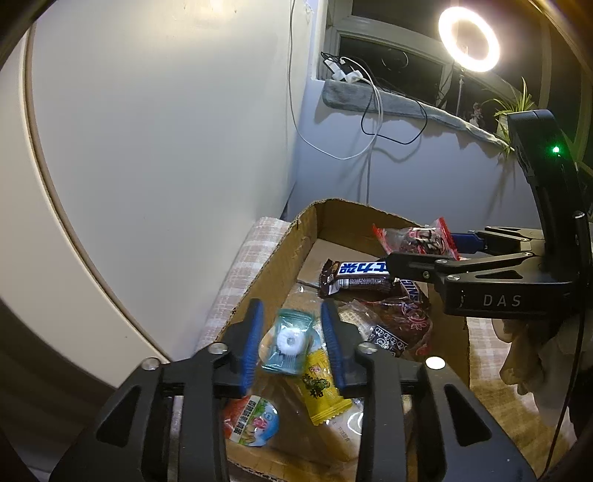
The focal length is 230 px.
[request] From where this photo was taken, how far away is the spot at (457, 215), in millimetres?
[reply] 631 millimetres
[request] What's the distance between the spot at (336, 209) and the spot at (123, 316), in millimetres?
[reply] 235 millimetres
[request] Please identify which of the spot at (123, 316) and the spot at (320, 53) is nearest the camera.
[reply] the spot at (123, 316)
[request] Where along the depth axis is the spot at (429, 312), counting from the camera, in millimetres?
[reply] 203 millimetres
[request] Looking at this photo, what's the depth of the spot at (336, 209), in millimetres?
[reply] 261 millimetres
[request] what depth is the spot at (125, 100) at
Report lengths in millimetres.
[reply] 67 millimetres
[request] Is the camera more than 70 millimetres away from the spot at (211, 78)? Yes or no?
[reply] yes
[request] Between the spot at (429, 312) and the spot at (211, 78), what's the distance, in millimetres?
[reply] 293 millimetres
